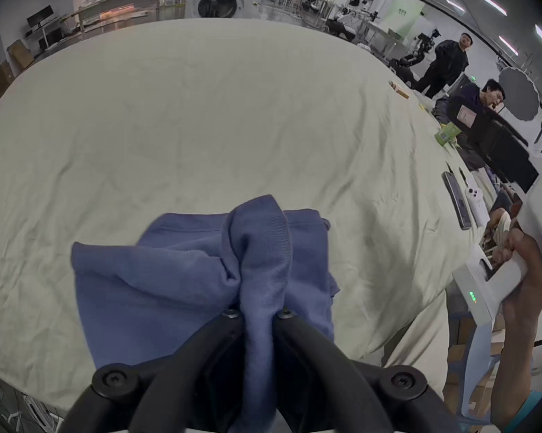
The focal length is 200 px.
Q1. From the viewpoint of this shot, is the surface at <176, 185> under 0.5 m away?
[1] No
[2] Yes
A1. 2

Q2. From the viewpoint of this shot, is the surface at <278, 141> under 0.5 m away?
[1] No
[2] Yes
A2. 2

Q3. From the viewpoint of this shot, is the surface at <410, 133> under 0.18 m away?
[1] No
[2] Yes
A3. 1

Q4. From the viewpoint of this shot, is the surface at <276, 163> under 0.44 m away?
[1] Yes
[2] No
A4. 1

